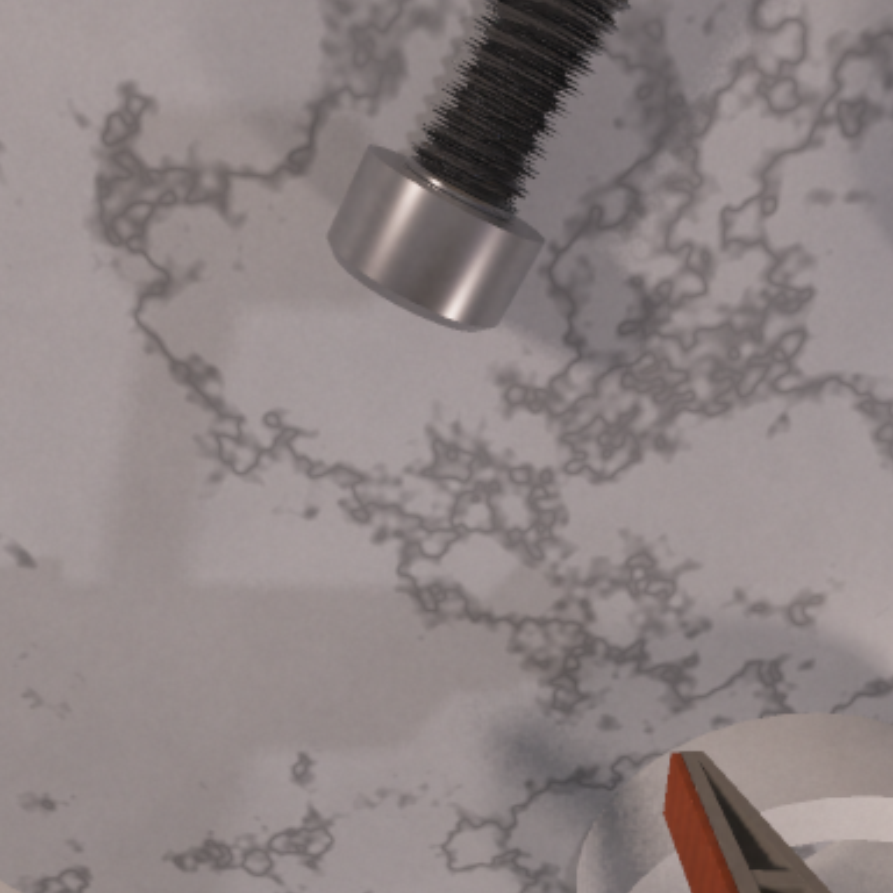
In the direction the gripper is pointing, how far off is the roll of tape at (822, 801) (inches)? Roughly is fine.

2in

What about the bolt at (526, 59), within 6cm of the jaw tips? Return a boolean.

false

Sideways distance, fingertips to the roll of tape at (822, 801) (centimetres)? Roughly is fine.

right 9cm

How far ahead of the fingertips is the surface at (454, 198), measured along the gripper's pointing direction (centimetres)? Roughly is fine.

4cm

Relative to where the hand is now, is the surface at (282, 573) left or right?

left

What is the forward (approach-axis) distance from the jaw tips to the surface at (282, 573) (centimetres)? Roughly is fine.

7cm

